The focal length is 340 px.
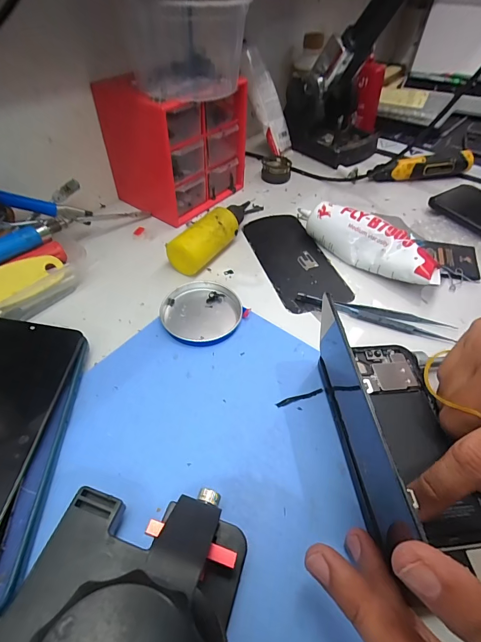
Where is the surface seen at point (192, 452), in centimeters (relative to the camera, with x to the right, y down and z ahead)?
(-3.0, 8.1, 21.1)

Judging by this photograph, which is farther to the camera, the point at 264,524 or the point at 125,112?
the point at 125,112

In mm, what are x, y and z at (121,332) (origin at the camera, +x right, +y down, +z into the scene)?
(-98, 9, 284)

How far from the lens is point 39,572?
0.151 meters

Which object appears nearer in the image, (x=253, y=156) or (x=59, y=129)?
(x=59, y=129)

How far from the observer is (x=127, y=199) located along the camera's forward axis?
413 mm

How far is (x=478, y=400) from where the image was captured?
7.35 inches

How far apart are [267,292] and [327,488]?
0.174 meters

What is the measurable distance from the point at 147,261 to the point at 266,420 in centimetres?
20.6

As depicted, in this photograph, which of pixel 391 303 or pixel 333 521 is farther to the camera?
pixel 391 303

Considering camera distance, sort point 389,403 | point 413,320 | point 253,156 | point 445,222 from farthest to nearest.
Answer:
point 253,156 > point 445,222 > point 413,320 > point 389,403

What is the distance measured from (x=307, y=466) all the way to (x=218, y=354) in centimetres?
10.0

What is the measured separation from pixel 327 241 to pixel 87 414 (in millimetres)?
270

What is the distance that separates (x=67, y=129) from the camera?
35.0 centimetres

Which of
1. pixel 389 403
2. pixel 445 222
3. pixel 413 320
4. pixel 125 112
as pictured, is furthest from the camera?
pixel 445 222

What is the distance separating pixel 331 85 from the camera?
1.596 feet

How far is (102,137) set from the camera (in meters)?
0.364

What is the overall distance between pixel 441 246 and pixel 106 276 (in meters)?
0.341

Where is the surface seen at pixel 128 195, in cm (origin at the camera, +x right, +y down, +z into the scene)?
(-13.3, -14.9, 40.8)

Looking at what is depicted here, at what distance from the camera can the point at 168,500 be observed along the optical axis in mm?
193

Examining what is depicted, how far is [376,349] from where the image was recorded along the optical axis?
0.846 feet

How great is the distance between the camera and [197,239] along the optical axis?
1.040ft

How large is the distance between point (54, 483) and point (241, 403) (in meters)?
0.120
